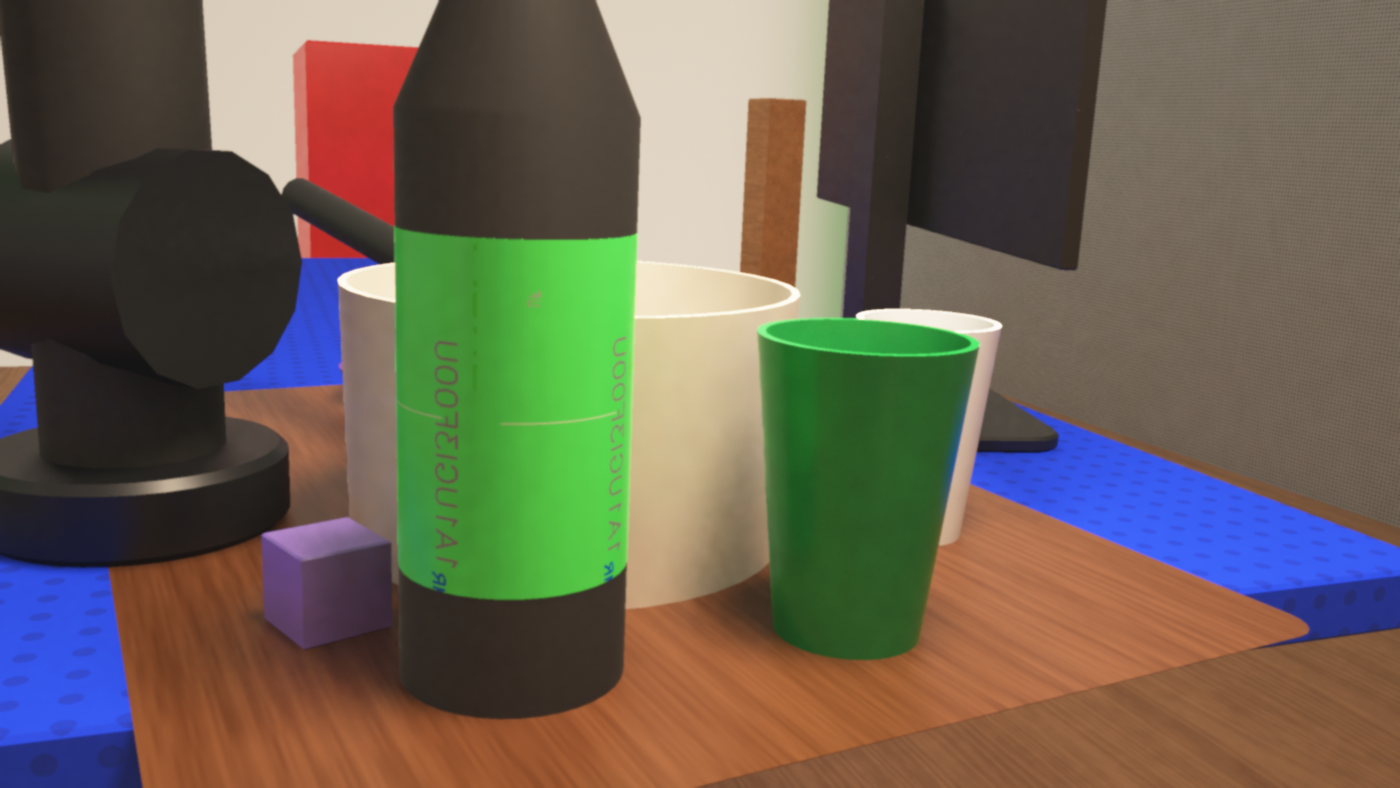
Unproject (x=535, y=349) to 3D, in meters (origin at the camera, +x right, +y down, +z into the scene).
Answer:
(-0.048, -0.013, 0.353)

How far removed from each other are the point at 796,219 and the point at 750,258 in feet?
0.65

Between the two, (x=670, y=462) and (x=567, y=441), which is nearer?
(x=567, y=441)

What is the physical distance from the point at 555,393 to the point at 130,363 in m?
0.22

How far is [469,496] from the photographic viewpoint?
36.1 cm

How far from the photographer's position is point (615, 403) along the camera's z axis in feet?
1.23

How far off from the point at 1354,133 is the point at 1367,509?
1055 mm

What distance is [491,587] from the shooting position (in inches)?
14.44

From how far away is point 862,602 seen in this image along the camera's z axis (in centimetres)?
42.3

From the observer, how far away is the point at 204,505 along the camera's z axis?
0.50 m

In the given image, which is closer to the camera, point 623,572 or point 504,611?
point 504,611

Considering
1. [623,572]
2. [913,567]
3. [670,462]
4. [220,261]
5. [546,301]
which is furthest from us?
[220,261]

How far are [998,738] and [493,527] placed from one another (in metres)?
1.84

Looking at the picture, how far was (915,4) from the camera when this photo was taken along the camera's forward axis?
0.74 meters

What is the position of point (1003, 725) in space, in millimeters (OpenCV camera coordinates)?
(525, 573, 2075)

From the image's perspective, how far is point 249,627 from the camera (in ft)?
1.43

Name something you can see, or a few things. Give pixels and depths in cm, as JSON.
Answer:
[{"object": "cup", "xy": [858, 475], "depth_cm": 40.8}]

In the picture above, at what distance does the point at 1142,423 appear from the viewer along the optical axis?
4.14 meters
